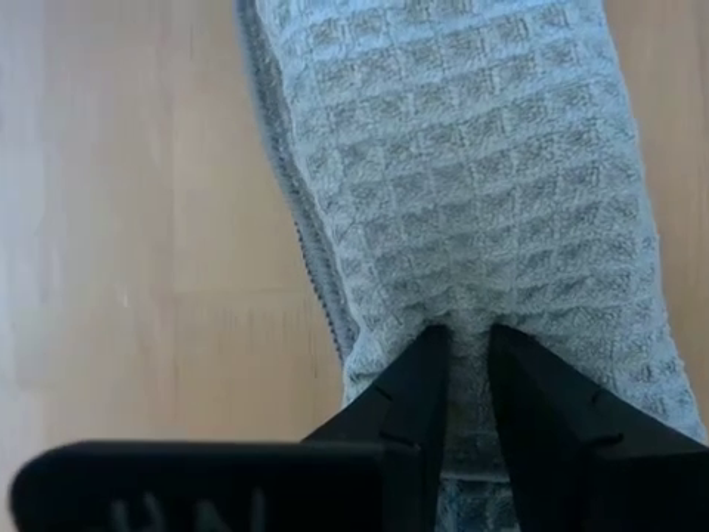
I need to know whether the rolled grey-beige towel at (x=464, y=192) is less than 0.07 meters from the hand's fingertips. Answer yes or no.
Yes.
